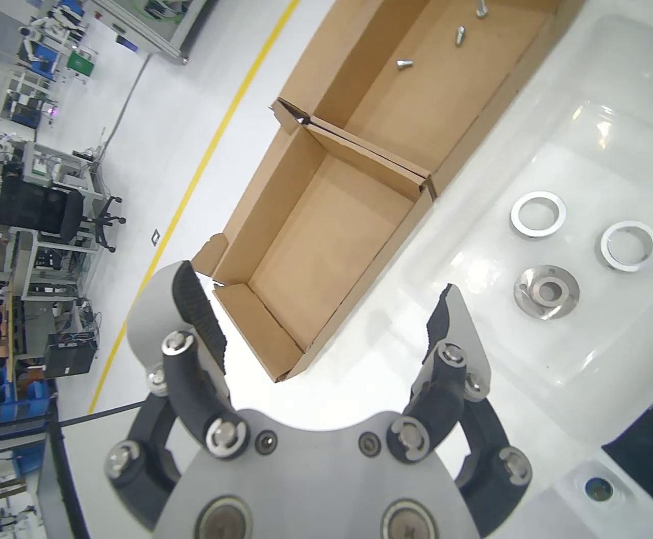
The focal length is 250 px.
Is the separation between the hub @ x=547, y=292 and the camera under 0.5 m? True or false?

true

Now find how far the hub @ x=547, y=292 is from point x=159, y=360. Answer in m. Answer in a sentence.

Point x=159, y=360 and the hub @ x=547, y=292 are 0.320 m apart.

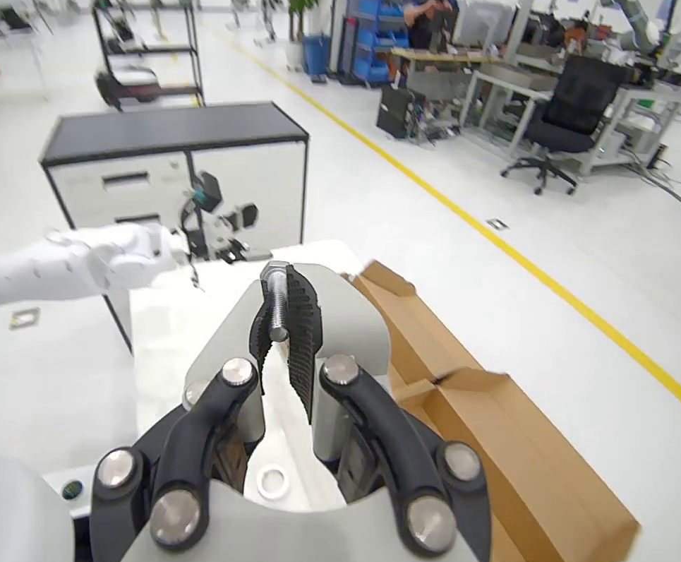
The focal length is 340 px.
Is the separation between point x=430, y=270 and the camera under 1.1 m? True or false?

false

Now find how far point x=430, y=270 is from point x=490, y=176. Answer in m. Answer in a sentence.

Point x=490, y=176 and point x=430, y=270 are 1.757 m apart.

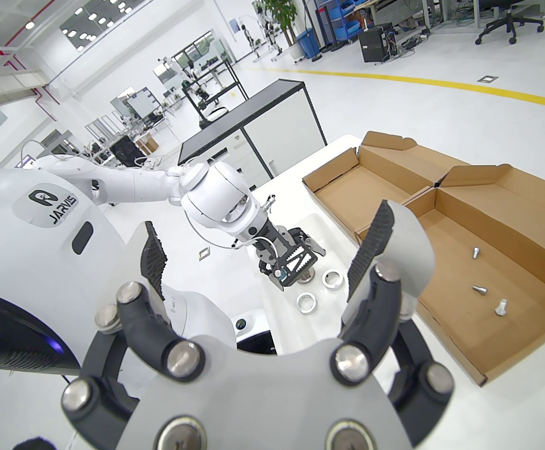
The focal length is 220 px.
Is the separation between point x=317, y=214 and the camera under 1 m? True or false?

true

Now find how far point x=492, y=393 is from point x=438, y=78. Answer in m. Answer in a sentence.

Point x=438, y=78 and point x=492, y=393 are 2.950 m apart.

